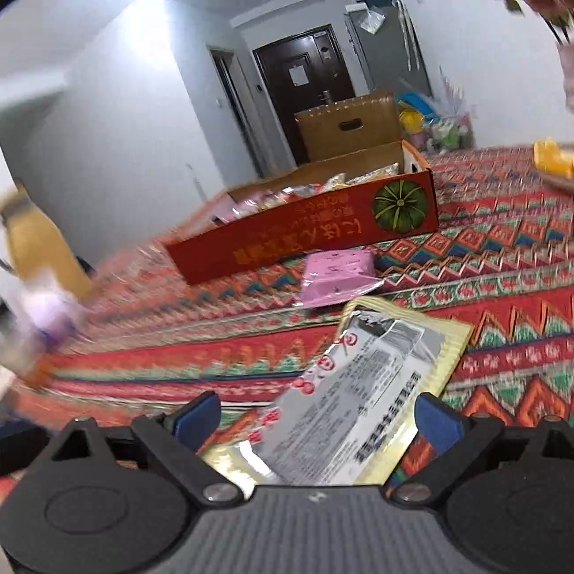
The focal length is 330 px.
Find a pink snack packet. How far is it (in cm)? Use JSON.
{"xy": [341, 276], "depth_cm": 26.8}
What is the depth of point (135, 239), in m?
3.075
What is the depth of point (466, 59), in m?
1.187
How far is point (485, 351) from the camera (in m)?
0.186
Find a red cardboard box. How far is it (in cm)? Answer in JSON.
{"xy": [390, 208], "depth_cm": 31.6}
